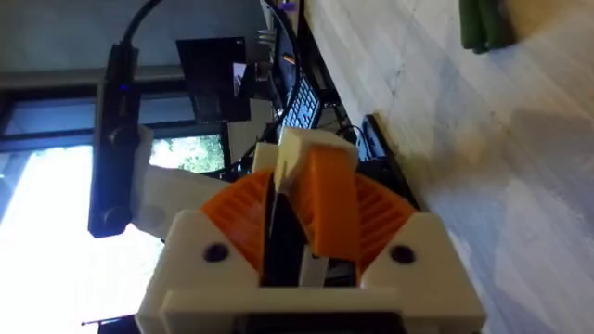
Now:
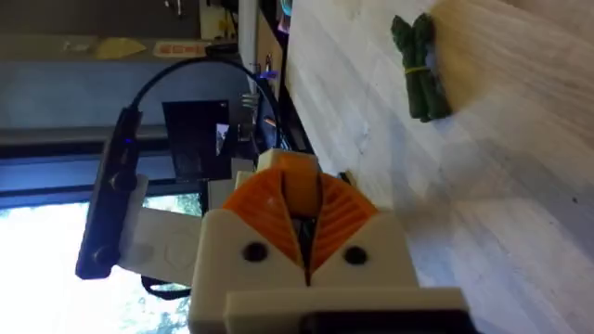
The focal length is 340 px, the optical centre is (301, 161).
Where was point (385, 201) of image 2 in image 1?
[420, 147]
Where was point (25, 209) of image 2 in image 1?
[58, 149]
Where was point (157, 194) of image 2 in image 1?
[179, 135]
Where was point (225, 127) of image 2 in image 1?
[243, 66]
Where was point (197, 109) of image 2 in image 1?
[212, 47]
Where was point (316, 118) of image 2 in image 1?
[340, 53]
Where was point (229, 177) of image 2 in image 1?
[248, 119]
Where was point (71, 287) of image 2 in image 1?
hidden
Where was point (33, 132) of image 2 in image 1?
[53, 75]
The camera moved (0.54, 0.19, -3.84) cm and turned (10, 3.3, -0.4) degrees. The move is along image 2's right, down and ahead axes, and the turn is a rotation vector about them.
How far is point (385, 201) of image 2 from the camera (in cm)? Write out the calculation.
Match in image 1: (420, 147)
Lens distortion: small
With the camera's turn undone = (420, 147) rotated by (-10, -3.3, 0.4) degrees = (399, 207)
Disparity in x = 399 - 385 = 14 px
Pixels from centre = 399 - 301 = 98 px
Depth = (focal length · move right - pixels from centre · move ahead) / disparity = (340 · 0.54 - 98 · (-3.84)) / 14 = (183.6 - (-376.32)) / 14 = 559.92 / 14 = 40.0 cm
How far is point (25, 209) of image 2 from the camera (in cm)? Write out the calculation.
Match in image 1: (58, 149)
Lens distortion: small
With the camera's turn undone = (58, 149) rotated by (-10, -3.3, 0.4) degrees = (25, 208)
Disparity in y = 208 - 209 = -1 px, too small to triangulate
Depth ≈ 309.9 cm
